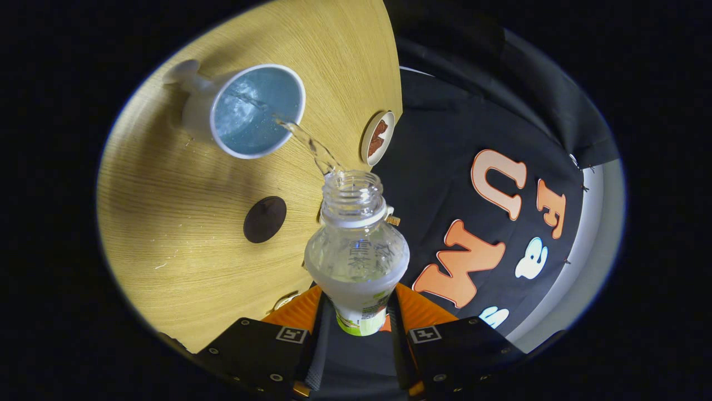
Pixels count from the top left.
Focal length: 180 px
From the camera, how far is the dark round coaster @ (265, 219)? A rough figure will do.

31 cm.

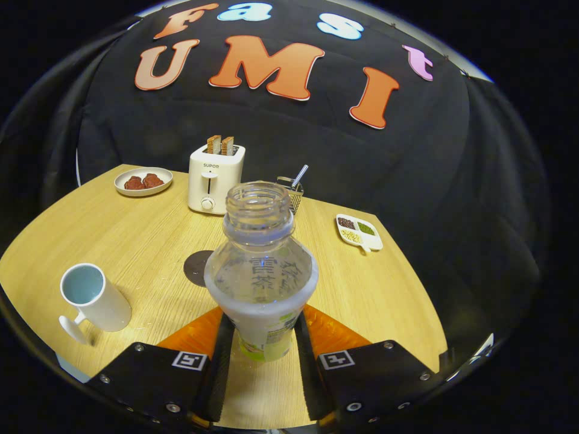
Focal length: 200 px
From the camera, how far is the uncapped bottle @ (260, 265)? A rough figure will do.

8 cm.

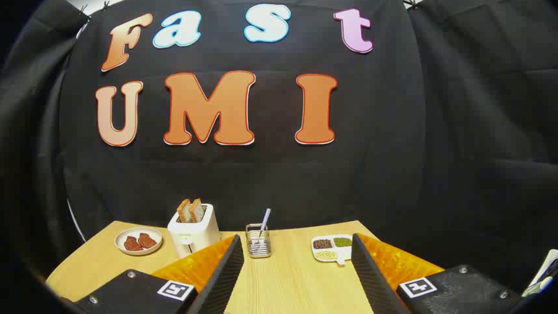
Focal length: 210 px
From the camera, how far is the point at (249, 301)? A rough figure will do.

39 cm.

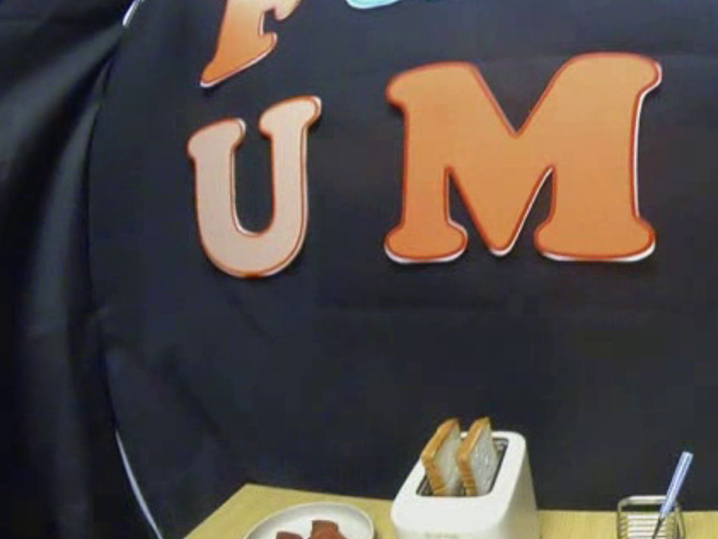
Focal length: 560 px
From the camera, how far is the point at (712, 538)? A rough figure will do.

51 cm.

